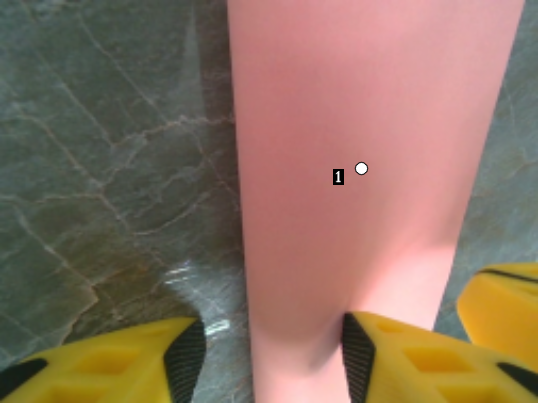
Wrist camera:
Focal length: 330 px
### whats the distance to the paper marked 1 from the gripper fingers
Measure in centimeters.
From the fingertips, the distance to the paper marked 1 comes to 5.0 cm.

